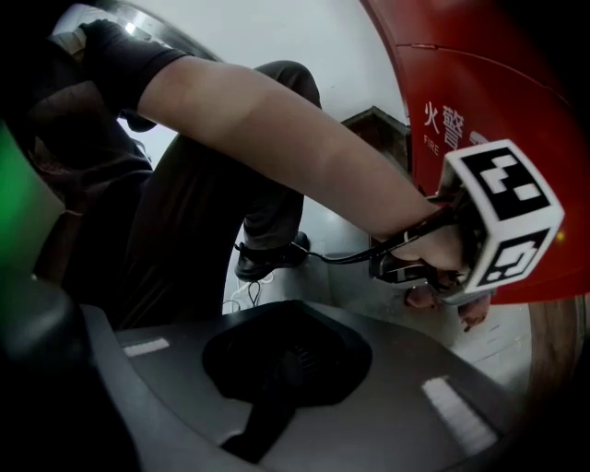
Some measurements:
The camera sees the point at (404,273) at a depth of 11.8 centimetres.
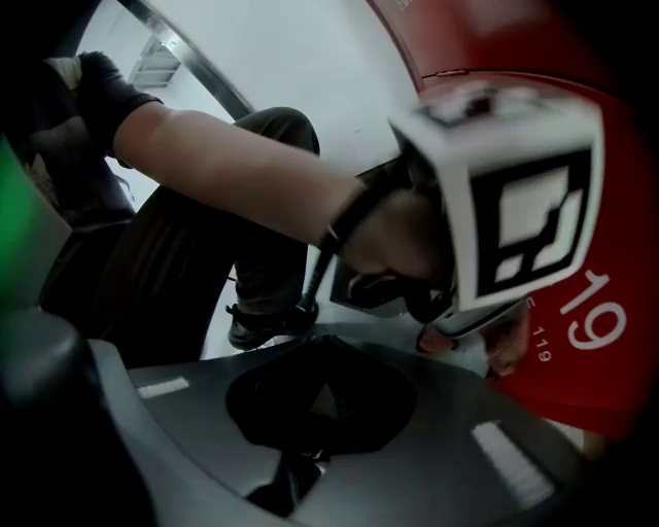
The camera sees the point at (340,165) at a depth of 42.7 centimetres.
